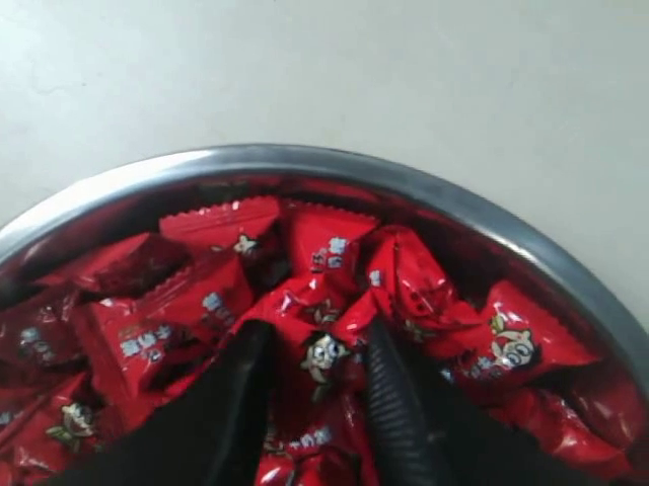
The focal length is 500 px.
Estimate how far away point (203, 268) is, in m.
0.133
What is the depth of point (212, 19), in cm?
16.7
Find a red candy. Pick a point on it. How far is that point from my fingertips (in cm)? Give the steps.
Where the fingertips would meet: pixel (320, 354), depth ≈ 12.0 cm
Red candy: pixel (127, 267), depth ≈ 14.0 cm
Forward = object depth − fingertip depth = 14.0 − 12.0 = 2.0 cm
Right of the fingertips ≈ -5.4 cm
Down from the fingertips ≈ -1.9 cm
Straight-line distance = √(forward² + right² + down²) = √(2.0² + (-5.4)² + (-1.9)²) = 6.1 cm
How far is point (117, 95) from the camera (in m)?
0.168
